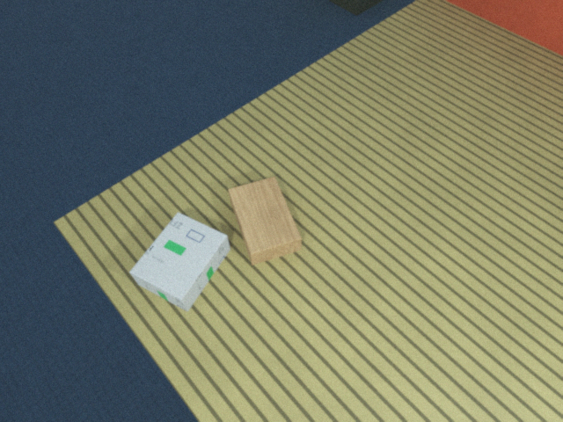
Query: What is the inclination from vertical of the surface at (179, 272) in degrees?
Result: Roughly 90°
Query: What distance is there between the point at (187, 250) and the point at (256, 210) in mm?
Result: Roughly 95 millimetres
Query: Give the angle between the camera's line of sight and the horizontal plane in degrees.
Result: Roughly 56°
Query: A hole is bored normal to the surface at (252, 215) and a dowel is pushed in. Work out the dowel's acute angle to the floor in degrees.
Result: Roughly 90°
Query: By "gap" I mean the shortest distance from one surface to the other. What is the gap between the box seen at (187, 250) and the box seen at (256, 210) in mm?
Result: Roughly 19 millimetres
